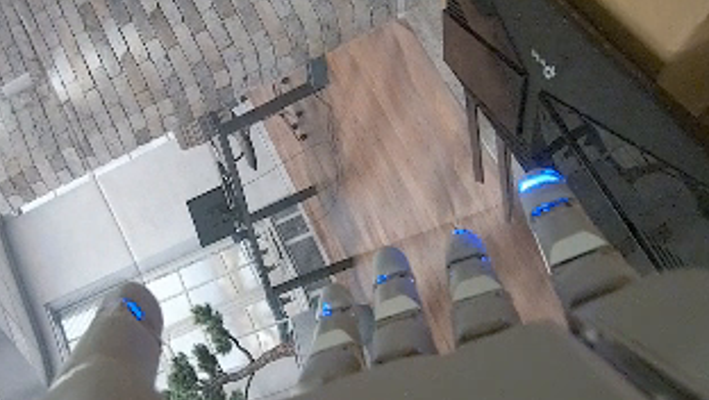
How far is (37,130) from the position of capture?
1.884ft

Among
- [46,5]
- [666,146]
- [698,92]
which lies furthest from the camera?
[46,5]

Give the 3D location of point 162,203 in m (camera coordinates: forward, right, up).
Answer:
(0.607, -0.245, -0.004)

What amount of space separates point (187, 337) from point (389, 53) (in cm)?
41.8

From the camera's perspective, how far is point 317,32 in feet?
1.922

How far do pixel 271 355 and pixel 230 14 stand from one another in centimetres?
39.4

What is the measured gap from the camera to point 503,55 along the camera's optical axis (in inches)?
13.09

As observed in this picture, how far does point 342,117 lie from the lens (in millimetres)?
607

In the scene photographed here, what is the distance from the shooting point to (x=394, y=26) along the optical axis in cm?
59.1

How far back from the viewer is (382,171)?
622mm

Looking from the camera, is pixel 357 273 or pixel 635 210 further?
pixel 357 273

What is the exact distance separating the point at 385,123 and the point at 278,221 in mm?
167

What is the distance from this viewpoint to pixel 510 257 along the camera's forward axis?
2.161ft

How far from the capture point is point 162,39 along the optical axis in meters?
0.571

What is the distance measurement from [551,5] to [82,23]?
509mm

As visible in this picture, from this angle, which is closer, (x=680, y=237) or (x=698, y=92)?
(x=680, y=237)

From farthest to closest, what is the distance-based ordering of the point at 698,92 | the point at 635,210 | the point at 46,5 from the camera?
the point at 46,5, the point at 698,92, the point at 635,210

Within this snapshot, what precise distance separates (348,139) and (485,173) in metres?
0.159

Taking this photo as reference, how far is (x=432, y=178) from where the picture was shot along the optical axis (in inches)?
24.61

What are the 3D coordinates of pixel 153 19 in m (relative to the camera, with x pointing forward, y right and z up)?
(0.565, -0.236, 0.194)

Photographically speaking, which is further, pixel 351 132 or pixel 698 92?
pixel 351 132

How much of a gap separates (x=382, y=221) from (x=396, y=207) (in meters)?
0.022

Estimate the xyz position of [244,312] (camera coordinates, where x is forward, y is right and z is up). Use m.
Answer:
(0.645, -0.148, -0.137)
